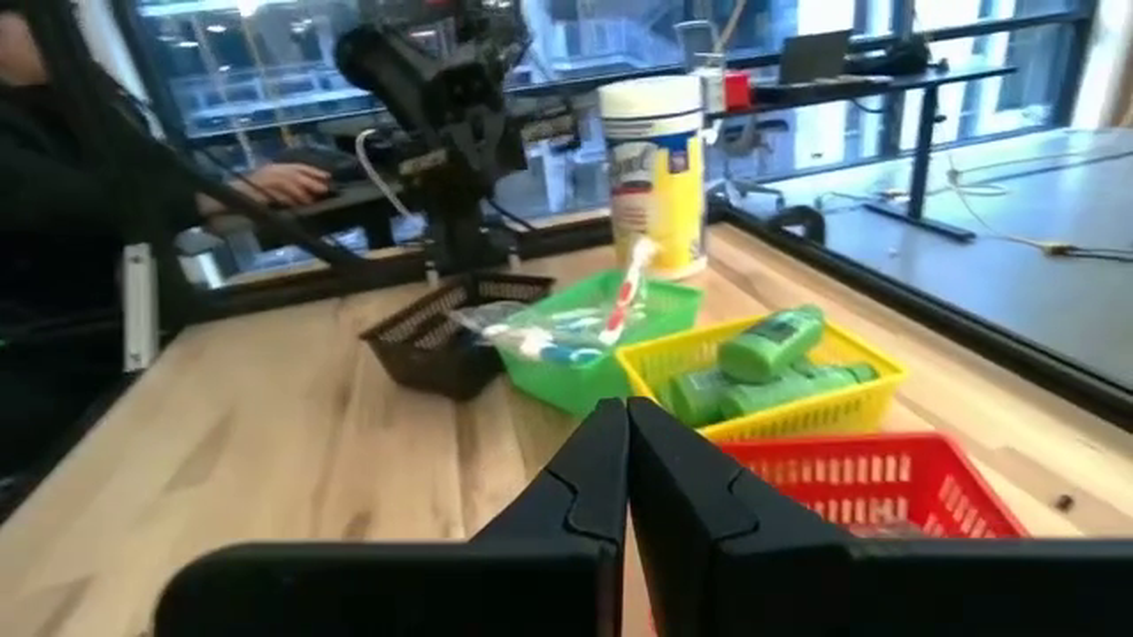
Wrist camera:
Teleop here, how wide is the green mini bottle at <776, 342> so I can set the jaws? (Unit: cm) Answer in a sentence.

The real width of the green mini bottle at <776, 342> is roughly 3.3 centimeters.

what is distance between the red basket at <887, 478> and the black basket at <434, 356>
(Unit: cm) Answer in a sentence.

The actual distance between the red basket at <887, 478> and the black basket at <434, 356> is close to 32.9 centimeters.

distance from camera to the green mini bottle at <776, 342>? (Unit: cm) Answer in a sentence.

Seen from the camera, the green mini bottle at <776, 342> lies at a depth of 34.4 centimeters.

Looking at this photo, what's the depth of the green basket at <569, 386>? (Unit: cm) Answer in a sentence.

Seen from the camera, the green basket at <569, 386> lies at a depth of 41.8 centimeters.

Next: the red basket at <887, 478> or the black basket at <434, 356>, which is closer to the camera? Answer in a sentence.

From the camera's viewpoint, the closer of the red basket at <887, 478> and the black basket at <434, 356> is the red basket.

